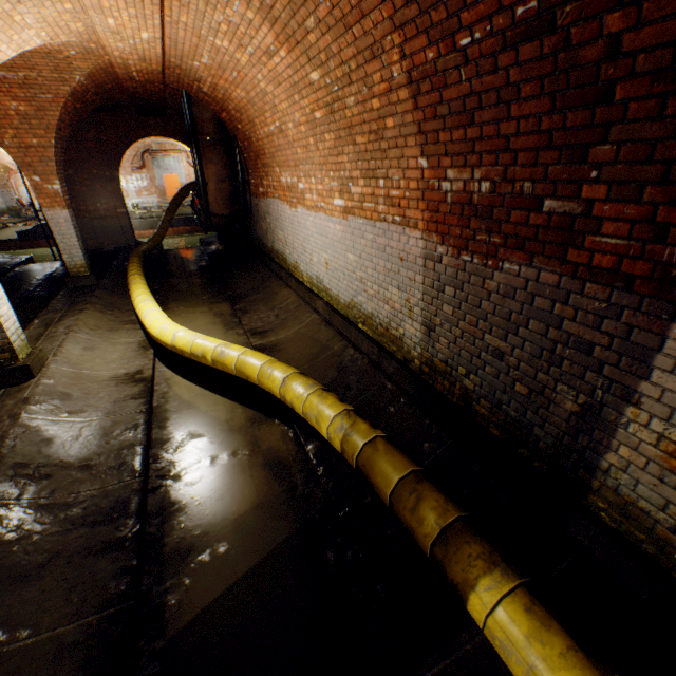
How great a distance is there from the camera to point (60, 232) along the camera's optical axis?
26.8 feet

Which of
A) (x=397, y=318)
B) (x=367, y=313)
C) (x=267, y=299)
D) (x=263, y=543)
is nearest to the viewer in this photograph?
(x=263, y=543)

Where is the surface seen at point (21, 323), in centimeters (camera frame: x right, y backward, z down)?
(-673, -719, -30)

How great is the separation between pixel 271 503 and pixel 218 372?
9.24 ft

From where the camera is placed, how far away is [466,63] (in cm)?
229

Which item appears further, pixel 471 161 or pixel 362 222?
pixel 362 222

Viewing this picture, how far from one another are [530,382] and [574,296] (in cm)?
77

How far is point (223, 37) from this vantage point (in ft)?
15.0

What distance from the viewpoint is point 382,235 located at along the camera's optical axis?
13.4ft

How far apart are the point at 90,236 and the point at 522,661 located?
15.4 metres

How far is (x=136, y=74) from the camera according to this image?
666 centimetres

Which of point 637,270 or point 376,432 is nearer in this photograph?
point 637,270

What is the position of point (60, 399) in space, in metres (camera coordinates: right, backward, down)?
(-3.66, -4.46, 0.82)

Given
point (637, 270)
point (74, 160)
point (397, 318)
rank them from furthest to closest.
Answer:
point (74, 160)
point (397, 318)
point (637, 270)

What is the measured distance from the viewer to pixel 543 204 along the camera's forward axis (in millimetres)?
2203

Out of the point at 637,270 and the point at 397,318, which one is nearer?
the point at 637,270

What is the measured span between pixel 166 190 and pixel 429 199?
27.6m

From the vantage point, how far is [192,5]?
4.07 meters

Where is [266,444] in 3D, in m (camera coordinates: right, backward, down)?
(-0.86, -4.09, 1.28)

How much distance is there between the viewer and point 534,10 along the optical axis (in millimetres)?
1782

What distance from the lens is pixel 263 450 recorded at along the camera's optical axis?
13.1ft

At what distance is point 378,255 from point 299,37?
2.42 m

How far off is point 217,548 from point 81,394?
10.6ft
